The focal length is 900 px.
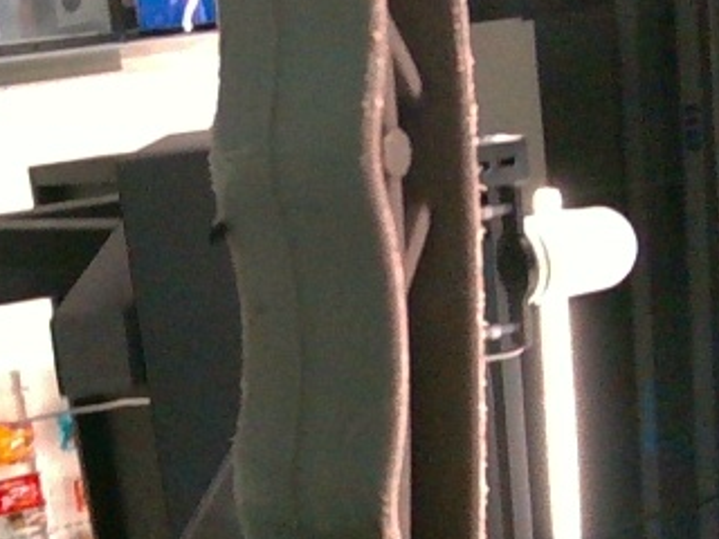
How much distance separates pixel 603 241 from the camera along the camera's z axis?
86.9cm

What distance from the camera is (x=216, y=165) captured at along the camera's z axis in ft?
0.213

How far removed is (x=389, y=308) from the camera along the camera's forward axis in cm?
6.2

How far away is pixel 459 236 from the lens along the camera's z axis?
0.068m

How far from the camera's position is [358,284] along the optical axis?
2.46 inches

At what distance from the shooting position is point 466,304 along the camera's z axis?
2.69 inches

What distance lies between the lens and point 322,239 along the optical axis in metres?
0.063
